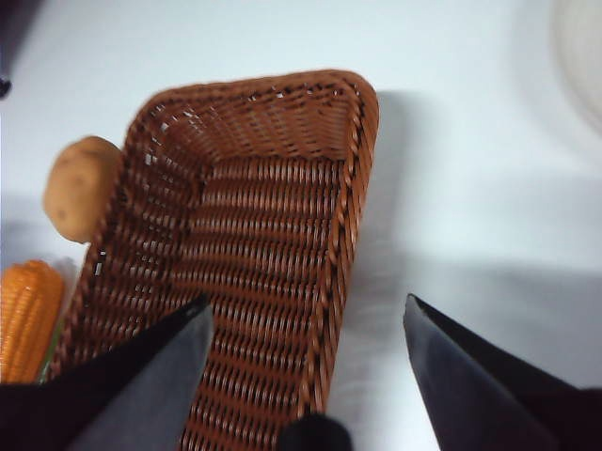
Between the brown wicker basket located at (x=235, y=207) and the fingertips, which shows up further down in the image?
The fingertips.
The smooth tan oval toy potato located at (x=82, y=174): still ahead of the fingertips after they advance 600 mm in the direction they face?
No.
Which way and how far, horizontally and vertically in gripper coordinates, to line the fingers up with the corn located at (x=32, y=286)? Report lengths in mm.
227 mm left and 102 mm down.
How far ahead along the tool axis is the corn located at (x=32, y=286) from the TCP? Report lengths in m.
0.19 m.
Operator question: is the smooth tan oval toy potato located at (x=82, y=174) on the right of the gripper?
No.
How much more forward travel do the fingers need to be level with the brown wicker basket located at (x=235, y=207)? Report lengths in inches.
7 in.
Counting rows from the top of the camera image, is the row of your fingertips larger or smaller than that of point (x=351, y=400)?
Smaller.
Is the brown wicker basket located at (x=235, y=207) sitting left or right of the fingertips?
Left.
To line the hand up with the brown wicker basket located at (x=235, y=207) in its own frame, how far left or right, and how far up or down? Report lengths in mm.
55 mm left and 32 mm down.
